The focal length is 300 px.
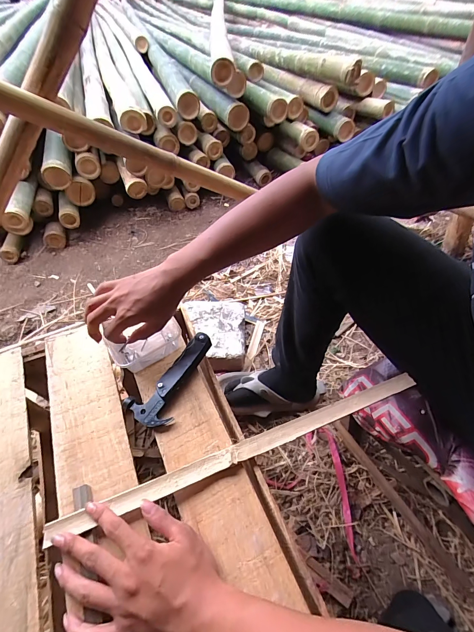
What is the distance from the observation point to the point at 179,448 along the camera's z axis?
400 millimetres

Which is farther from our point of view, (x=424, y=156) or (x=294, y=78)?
(x=294, y=78)

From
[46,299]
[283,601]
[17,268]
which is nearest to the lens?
[283,601]

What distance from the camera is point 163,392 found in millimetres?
426

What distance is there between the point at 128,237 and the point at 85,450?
3.435 feet

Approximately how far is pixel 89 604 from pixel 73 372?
283 millimetres

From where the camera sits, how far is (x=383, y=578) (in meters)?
0.565

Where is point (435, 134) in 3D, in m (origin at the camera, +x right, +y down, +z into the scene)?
(0.164, -0.150, 0.247)

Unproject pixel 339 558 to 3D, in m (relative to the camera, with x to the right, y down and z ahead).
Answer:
(0.196, 0.465, 0.570)

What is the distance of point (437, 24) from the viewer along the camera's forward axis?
6.098 feet

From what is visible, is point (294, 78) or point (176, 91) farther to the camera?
point (294, 78)

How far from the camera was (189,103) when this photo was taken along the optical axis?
117.1cm

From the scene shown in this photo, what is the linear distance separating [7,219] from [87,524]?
1030 mm

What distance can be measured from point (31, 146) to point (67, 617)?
128.9 centimetres

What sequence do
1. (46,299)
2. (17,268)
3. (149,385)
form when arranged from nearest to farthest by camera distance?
(149,385) < (46,299) < (17,268)

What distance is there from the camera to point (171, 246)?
1241 mm

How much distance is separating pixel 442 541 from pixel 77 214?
143.5cm

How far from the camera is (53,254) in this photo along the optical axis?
121.8cm

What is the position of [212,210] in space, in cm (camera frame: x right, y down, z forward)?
(-11.5, -48.9, 138.0)

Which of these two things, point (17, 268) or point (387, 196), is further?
point (17, 268)

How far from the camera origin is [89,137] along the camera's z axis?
621 mm

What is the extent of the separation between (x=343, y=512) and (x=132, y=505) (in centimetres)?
48.0

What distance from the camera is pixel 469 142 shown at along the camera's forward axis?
0.239 metres
